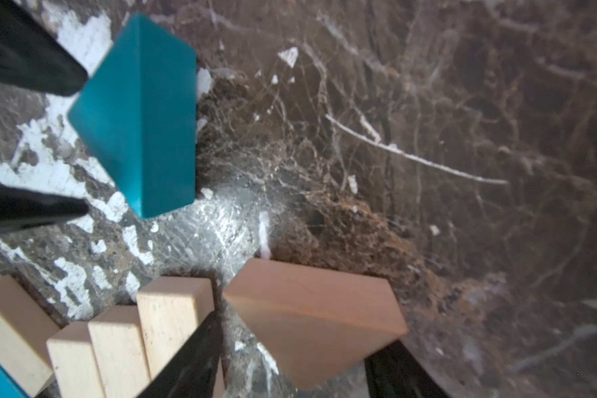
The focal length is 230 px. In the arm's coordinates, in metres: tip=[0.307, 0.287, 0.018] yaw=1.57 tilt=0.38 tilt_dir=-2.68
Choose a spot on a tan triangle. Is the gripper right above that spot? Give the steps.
Tan triangle: at (312, 300)
Where the gripper would land: (291, 325)
Error right in the image ≈ 0.010 m
Error up in the image ≈ 0.021 m
Image right, in the arm's axes = (cos(yaw), sin(yaw)) = (cos(1.57), sin(1.57)) = (0.001, 1.000)
Image up, in the arm's axes = (-sin(yaw), cos(yaw)) = (-1.000, 0.001)
Move = error right * image right + error up * image up = 0.010 * (0.001, 1.000) + 0.021 * (-1.000, 0.001) = (-0.021, 0.010) m
Goal = tip + move = (0.307, 0.287) + (-0.021, 0.010) = (0.286, 0.297) m
Distance to move = sqrt((-0.021)^2 + 0.010^2) = 0.023 m
Lined up (within 0.02 m)? 0.023 >= 0.02, so no
